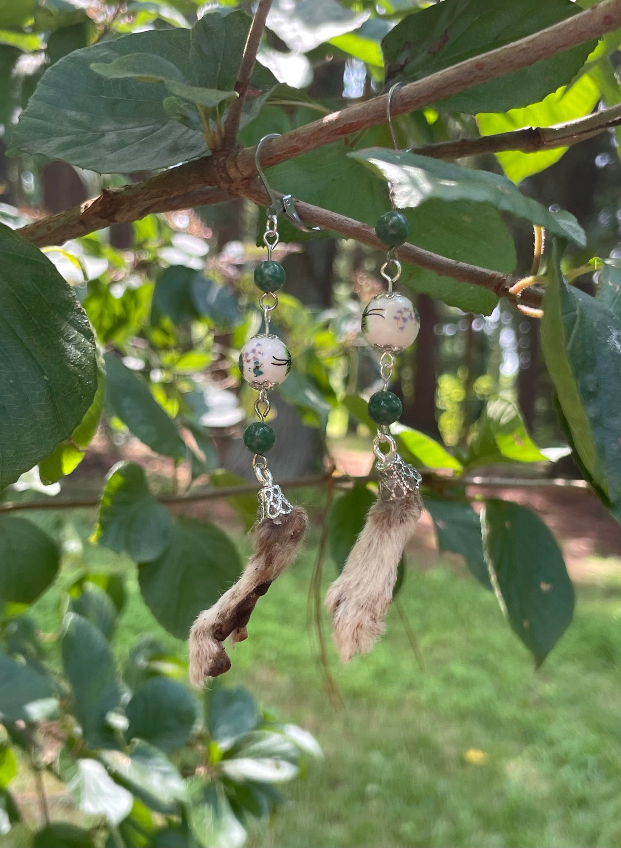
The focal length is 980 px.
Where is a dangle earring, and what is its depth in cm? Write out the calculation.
Position in the image: (393, 475)
Opposite edges: (364, 649), (393, 86)
Size in the image = sqrt((393 - 364)**2 + (649 - 86)**2) = 564 px
Actual size ~ 10.2 cm
Distance = focal length * actual size / size in the image = 980 * 10.2 / 564 = 17.7 cm
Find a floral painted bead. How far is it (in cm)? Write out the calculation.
Position in the image: (390, 321)
Opposite edges: (371, 299), (410, 344)
Size in the image = sqrt((410 - 371)**2 + (344 - 299)**2) = 60 px
Actual size ~ 1.1 cm
Distance = focal length * actual size / size in the image = 980 * 1.1 / 60 = 18.0 cm
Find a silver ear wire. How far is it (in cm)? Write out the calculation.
Position in the image: (277, 199)
Opposite edges: (256, 146), (302, 232)
Size in the image = sqrt((302 - 256)**2 + (232 - 146)**2) = 98 px
Actual size ~ 1.8 cm
Distance = focal length * actual size / size in the image = 980 * 1.8 / 98 = 18.0 cm
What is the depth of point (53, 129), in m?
0.18
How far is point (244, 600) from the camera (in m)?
0.17
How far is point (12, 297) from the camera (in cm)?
17.6
